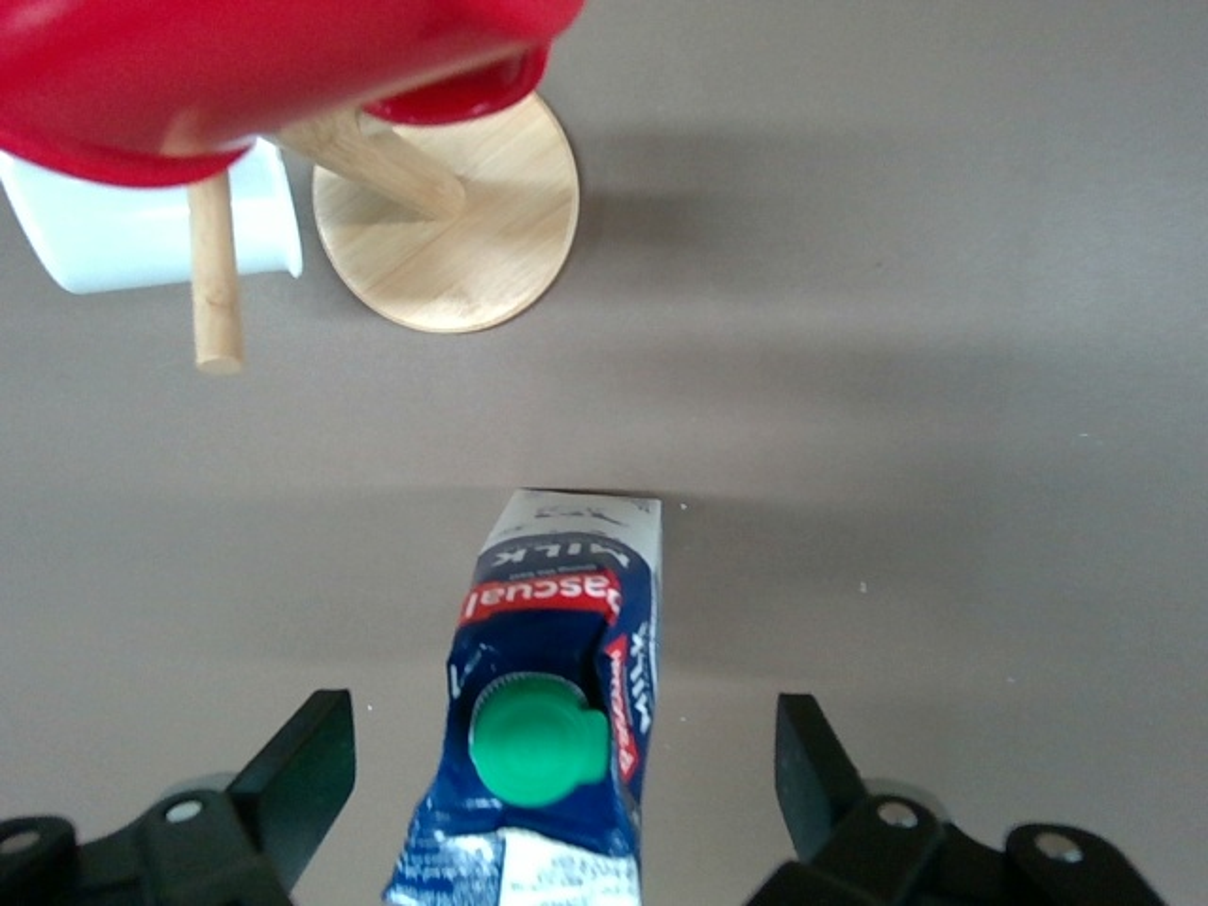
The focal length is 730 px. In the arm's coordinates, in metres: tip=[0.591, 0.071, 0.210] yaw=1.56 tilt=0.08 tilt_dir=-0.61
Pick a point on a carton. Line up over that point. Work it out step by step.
Carton: at (559, 716)
Going straight down, the gripper lands at: (574, 689)
Error right in the picture ≈ -0.004 m
Error up in the picture ≈ -0.005 m
Picture right, in the arm's axes = (cos(yaw), sin(yaw)) = (cos(1.56), sin(1.56)) = (0.011, 1.000)
Picture up, in the arm's axes = (-sin(yaw), cos(yaw)) = (-1.000, 0.011)
Move = error right × picture right + error up × picture up = -0.004 × (0.011, 1.000) + (-0.005) × (-1.000, 0.011) = (0.005, -0.004) m
Target = tip + move = (0.591, 0.071) + (0.005, -0.004) = (0.596, 0.067) m
Distance to move = √(0.005² + (-0.004)²) = 0.006 m
Lined up before moving (within 0.02 m)? 0.006 < 0.02, so yes
